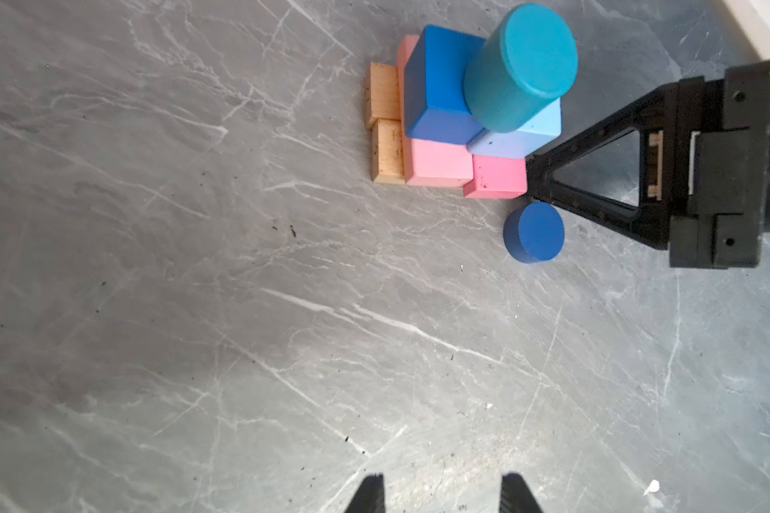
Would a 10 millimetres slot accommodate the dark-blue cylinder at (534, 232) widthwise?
nope

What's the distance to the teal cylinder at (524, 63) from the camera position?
128 millimetres

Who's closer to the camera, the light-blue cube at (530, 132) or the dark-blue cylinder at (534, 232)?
the light-blue cube

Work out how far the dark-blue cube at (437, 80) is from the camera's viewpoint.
149 millimetres

